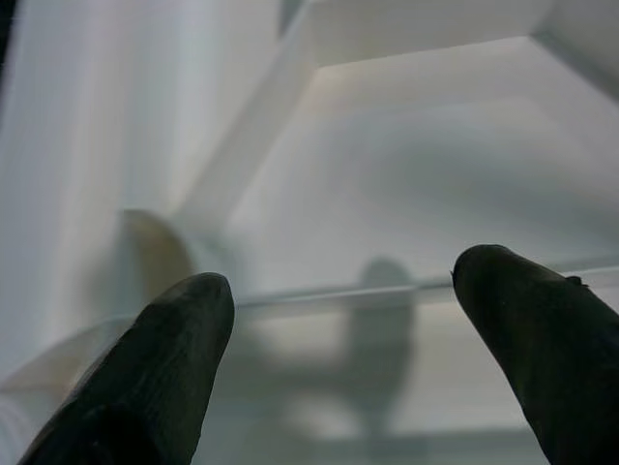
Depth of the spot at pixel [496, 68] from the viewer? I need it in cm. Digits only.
19.0
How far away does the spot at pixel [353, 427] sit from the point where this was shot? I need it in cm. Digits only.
14.2
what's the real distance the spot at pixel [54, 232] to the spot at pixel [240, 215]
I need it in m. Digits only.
0.092
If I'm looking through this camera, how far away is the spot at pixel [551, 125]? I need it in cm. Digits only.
17.8
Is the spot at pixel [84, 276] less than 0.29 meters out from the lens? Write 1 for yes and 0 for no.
1
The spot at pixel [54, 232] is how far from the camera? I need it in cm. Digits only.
18.6
